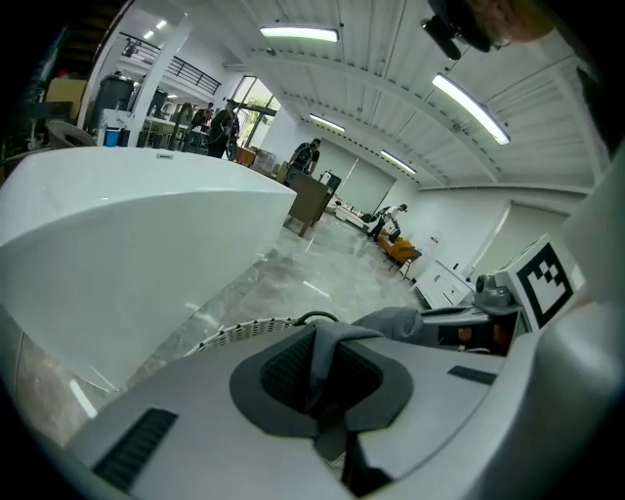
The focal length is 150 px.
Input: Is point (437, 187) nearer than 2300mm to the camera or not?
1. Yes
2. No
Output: 2
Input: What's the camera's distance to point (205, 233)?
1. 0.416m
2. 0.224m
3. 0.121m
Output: 1
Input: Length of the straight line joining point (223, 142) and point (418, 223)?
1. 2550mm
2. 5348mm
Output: 2
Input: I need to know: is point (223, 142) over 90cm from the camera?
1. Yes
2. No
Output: 1
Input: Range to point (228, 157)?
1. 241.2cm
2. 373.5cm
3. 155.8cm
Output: 1
